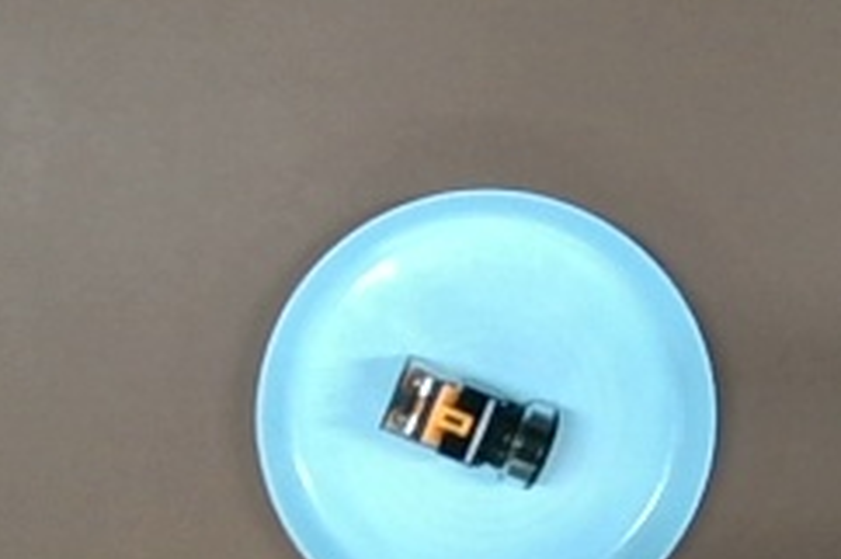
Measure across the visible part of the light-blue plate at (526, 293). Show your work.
Actual size ≈ 18.6 cm
Edge pixels: (258, 418), (714, 418)
Apparent size = 714 − 258 = 456 px
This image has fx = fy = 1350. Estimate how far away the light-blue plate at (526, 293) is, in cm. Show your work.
Distance = focal length × actual size ÷ apparent size = 1350 × 18.6 ÷ 456 = 55.1 cm
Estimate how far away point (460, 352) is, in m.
0.55
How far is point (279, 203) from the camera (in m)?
0.56
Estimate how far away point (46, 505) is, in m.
0.58
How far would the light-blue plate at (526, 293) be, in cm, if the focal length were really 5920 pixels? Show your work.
Distance = focal length × actual size ÷ apparent size = 5920 × 18.6 ÷ 456 = 241.5 cm
